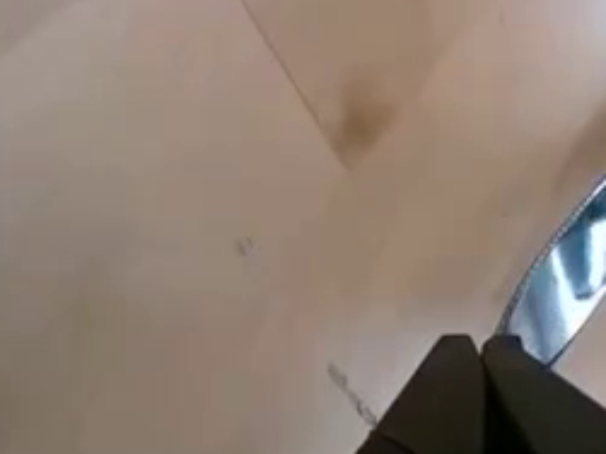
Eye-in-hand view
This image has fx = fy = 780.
1. Find the distance between the spot at pixel (68, 351) and the spot at pixel (259, 339). Report lengths in mm.
28
2. Give the depth of the spot at pixel (580, 271) relative to the camera. Report lengths in mm.
178
3. Find the distance between the spot at pixel (100, 336) and the camera. Report lengths in mm.
94
